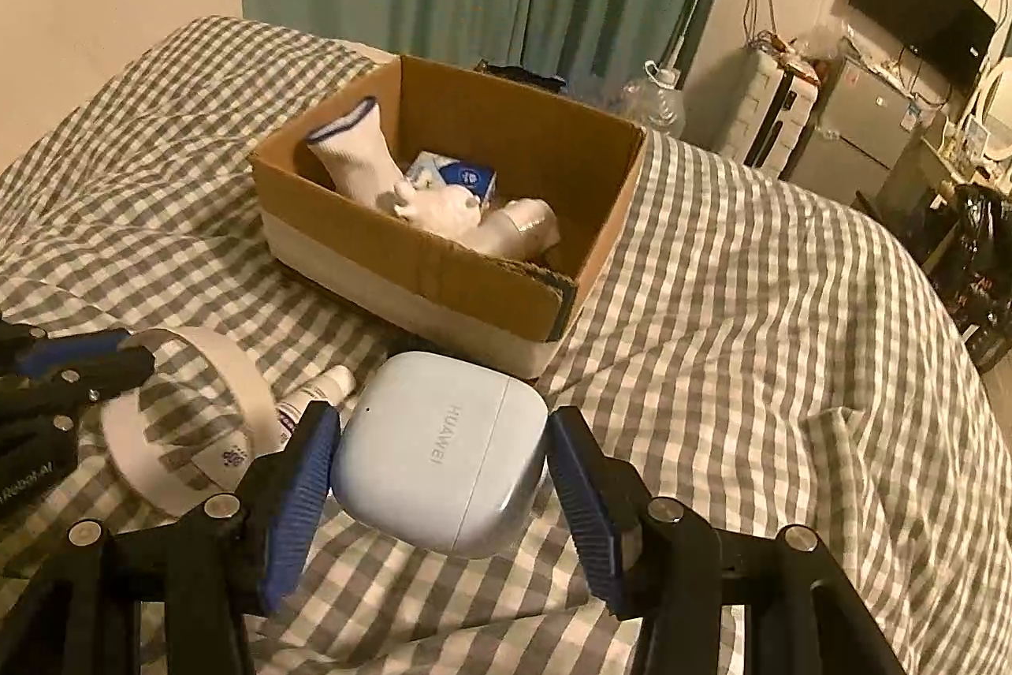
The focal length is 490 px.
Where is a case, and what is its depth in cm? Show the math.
Position in the image: (445, 453)
Opposite edges: (344, 424), (538, 484)
Apparent size = sqrt((538 - 344)^2 + (484 - 424)^2) = 203 px
Real size ≈ 4.6 cm
Depth = focal length * real size / apparent size = 490 * 4.6 / 203 = 11.1 cm
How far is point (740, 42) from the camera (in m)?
1.632
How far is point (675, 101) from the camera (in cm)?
148.1
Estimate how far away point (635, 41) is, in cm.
193.2
